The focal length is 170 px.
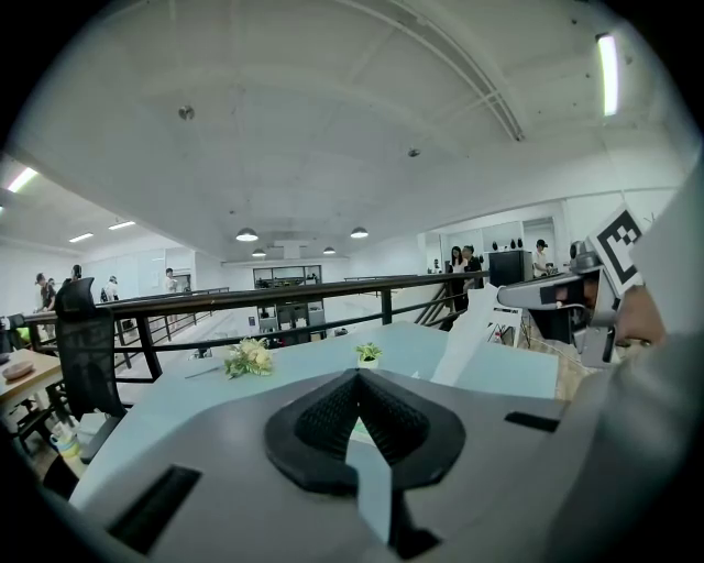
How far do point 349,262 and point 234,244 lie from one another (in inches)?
174.95

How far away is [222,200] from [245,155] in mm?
1553

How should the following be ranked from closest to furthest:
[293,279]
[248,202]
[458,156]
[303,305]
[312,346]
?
1. [312,346]
2. [458,156]
3. [248,202]
4. [293,279]
5. [303,305]

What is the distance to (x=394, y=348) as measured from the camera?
62.4cm

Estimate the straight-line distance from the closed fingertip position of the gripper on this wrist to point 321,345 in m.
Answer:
0.634

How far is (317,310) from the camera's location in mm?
7639

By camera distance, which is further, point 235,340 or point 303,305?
point 303,305

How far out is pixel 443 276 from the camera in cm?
133.0

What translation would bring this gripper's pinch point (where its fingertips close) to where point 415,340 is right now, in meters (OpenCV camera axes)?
(0.252, 0.190, 0.573)

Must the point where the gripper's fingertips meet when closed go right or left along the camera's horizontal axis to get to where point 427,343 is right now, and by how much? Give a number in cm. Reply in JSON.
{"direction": "right", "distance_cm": 28.7}

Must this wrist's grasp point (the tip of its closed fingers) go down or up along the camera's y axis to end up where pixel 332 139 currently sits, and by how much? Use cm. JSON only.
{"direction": "up", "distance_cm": 263.0}

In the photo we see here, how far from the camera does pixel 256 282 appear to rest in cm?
590.8

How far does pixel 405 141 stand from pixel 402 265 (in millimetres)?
3243

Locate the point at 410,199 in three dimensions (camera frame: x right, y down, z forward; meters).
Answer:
(1.444, -2.240, 3.956)

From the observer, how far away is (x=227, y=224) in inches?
161.04

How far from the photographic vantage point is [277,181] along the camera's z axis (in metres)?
3.217

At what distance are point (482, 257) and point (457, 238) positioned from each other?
997 millimetres

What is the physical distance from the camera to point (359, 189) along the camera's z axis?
4.027 meters

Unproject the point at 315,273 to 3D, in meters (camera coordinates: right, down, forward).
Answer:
(-1.642, -0.470, 6.606)

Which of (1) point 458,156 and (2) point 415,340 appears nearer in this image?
(2) point 415,340

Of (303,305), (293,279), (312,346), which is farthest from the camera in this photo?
(303,305)

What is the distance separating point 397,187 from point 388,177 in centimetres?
51.2

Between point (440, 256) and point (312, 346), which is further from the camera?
point (440, 256)

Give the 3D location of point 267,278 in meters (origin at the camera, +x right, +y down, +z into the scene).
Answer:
(-3.465, -0.240, 6.106)

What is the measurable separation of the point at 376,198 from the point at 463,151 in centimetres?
256.1

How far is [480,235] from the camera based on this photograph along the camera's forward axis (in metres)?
4.154

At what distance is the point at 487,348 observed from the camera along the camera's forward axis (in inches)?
20.00
